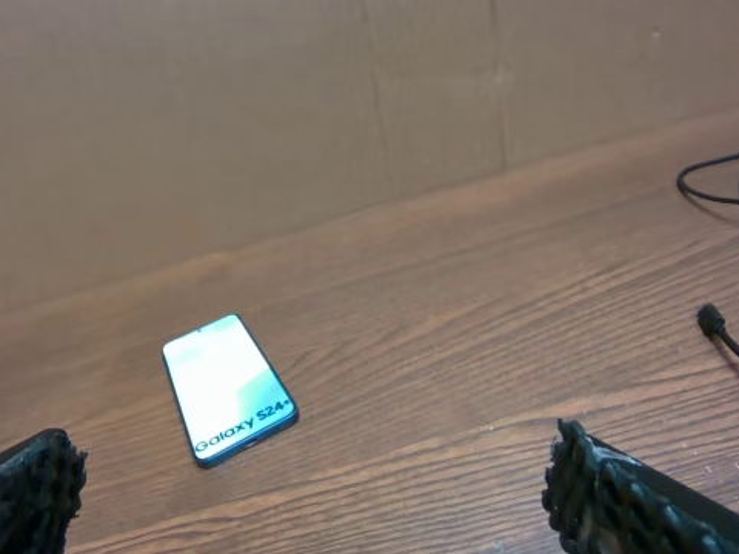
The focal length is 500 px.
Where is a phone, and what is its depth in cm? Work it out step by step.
Location: (237, 408)
Edges: (181, 409), (269, 363)
Span in the image = √((269 − 181)² + (409 − 363)²) = 99 px
Actual span ≈ 7.4 cm
Depth = focal length × actual span ÷ span in the image = 500 × 7.4 ÷ 99 = 37.4 cm
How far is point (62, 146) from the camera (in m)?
0.552
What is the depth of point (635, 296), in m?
0.370
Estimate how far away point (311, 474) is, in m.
0.302
